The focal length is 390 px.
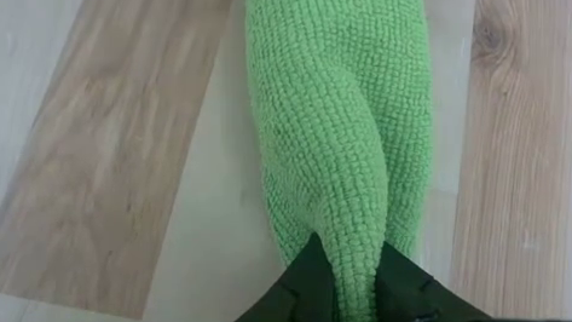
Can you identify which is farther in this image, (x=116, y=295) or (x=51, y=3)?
(x=51, y=3)

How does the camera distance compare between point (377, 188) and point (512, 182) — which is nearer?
point (377, 188)

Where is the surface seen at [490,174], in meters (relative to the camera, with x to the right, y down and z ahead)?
(0.066, 0.005, 0.124)

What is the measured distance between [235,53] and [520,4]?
0.350ft

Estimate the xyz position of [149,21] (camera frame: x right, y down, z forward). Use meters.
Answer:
(-0.043, -0.044, 0.127)

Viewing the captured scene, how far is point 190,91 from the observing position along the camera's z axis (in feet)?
0.399

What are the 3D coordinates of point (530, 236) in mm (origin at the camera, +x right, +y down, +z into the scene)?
(77, 24, 120)

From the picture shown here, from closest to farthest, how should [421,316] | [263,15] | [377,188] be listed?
[421,316]
[377,188]
[263,15]

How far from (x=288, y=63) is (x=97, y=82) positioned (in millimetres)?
58

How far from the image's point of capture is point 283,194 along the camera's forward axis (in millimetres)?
107

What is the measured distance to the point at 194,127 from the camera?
0.389 ft

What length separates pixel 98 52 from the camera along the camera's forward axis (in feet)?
0.401

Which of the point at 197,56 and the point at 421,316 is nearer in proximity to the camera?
the point at 421,316

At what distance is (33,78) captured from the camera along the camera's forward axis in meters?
0.118

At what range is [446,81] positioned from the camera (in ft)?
0.433

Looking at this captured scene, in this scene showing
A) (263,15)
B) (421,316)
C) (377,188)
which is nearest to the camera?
(421,316)

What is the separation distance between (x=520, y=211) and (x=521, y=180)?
0.010 metres

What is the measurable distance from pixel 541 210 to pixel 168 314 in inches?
4.64

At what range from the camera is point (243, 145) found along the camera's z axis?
0.389 ft

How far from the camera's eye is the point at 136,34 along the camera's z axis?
12.5cm

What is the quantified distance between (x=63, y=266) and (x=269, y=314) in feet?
0.234

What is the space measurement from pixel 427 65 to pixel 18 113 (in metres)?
0.121

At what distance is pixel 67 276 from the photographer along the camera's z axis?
0.104 metres
